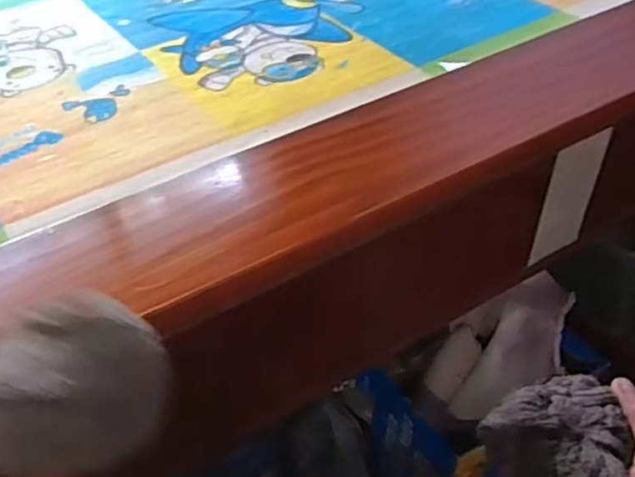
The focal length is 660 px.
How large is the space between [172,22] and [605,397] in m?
0.617

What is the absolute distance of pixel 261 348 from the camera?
30.67 inches

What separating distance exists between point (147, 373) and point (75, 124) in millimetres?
401

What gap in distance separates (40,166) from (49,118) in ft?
0.257

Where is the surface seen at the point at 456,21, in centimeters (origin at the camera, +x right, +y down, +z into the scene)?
(14.9, -23.1, 76.2)

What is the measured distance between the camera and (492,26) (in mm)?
747

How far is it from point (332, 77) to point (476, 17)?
197 mm

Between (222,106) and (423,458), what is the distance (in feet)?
1.533

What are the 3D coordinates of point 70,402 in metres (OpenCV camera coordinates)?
(-0.109, 0.072, 0.277)

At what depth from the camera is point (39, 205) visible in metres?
0.534

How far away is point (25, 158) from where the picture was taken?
58.9 cm

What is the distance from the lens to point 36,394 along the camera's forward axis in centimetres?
27.4

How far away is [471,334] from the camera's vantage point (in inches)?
32.27

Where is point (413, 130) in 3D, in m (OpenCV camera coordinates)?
(0.079, -0.087, 0.572)

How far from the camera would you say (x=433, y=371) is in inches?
32.94

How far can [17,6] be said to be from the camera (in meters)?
0.830

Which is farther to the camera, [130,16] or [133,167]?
[130,16]

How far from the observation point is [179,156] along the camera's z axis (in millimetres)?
588

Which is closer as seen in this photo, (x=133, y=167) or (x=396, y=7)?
(x=133, y=167)

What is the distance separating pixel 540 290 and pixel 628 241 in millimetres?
138
